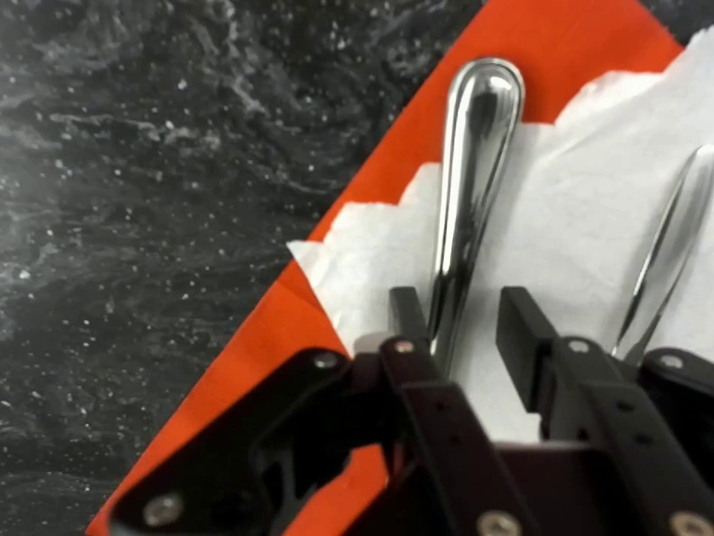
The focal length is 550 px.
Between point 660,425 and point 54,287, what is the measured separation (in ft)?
0.57

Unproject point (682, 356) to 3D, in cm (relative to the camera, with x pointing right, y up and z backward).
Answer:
(7.1, -2.0, -11.9)

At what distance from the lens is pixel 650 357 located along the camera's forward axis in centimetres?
12.2

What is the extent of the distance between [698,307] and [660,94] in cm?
6.9

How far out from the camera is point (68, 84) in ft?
0.52

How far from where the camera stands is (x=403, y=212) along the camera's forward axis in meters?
0.17

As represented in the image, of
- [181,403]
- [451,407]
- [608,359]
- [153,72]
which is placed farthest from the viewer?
[181,403]

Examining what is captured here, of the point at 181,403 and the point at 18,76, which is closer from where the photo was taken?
the point at 18,76

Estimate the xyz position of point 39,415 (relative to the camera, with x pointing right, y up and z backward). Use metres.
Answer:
(-0.112, -0.052, -0.193)

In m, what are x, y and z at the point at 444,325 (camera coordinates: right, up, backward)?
(0.029, -0.019, -0.178)

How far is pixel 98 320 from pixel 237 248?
0.177 feet

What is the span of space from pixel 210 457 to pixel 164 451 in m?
0.12

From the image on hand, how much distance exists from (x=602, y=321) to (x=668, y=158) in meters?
0.05

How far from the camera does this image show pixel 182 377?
188 mm

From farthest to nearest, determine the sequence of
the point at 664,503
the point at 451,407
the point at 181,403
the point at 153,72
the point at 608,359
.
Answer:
the point at 181,403 → the point at 153,72 → the point at 608,359 → the point at 451,407 → the point at 664,503

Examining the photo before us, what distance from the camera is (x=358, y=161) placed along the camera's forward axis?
164 mm

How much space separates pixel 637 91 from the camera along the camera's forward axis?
6.11 inches

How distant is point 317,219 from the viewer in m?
0.17

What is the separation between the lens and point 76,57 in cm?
15.6

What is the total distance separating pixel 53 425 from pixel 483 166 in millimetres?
172

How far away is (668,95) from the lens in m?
0.15

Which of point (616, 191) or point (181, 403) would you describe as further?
point (181, 403)

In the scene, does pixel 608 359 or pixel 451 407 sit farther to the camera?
pixel 608 359
